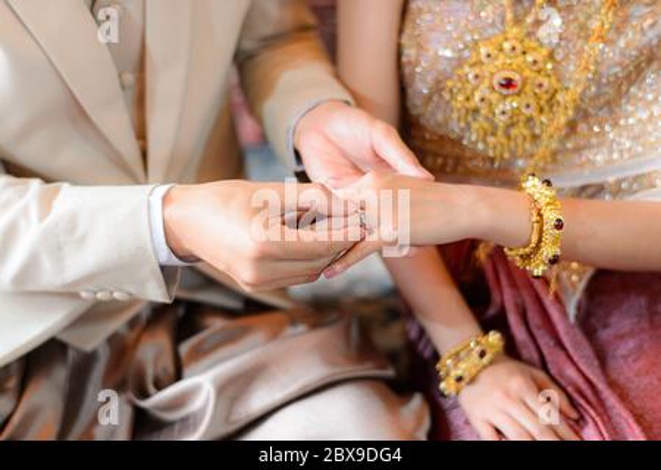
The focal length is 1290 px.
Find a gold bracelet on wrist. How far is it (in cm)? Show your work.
Location: (541, 229)
Edge pixels: (536, 276), (545, 179)
Apparent span = sqrt((545 - 536)^2 + (276 - 179)^2) = 97 px
True span ≈ 7.0 cm
Depth = focal length * true span / apparent span = 1290 * 7.0 / 97 = 93.1 cm
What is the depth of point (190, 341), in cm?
106.5
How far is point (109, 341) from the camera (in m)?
1.05
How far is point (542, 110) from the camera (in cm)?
98.7
